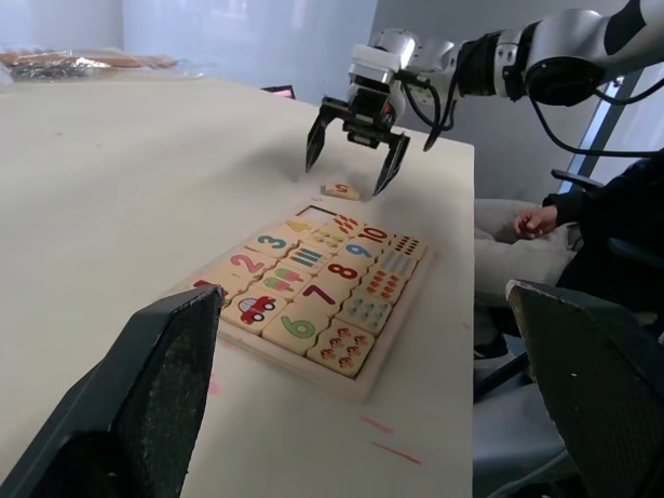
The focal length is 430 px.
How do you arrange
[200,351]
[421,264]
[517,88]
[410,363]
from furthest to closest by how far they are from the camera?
[517,88]
[421,264]
[410,363]
[200,351]

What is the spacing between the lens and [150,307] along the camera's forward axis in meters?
0.08

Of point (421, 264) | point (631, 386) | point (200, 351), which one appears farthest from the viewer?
point (421, 264)

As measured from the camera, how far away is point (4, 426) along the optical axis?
0.16 meters

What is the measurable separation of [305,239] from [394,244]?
0.08 m

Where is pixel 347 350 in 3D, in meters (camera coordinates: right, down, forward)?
(0.008, 0.056, 0.233)

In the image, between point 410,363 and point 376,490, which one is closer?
point 376,490

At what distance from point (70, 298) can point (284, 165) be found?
298 mm

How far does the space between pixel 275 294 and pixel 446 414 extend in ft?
0.39

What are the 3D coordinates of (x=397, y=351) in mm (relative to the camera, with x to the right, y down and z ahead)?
(38, 60, 247)

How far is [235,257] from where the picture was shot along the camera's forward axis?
0.29 meters

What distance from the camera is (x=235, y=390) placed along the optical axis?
0.20 meters

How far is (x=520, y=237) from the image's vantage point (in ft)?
3.85

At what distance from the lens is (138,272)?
0.850ft

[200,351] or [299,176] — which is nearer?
[200,351]

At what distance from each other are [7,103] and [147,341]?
1.891 ft

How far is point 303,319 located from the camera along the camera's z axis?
0.816 ft

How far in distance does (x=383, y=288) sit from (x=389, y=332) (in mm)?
43

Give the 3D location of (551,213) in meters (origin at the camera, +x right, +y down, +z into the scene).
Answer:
(0.601, -0.097, 1.165)

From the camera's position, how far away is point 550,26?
0.40m

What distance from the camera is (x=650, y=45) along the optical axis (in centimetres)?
35.4

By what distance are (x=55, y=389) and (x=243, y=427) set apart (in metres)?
0.08

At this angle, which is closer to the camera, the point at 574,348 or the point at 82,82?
the point at 574,348
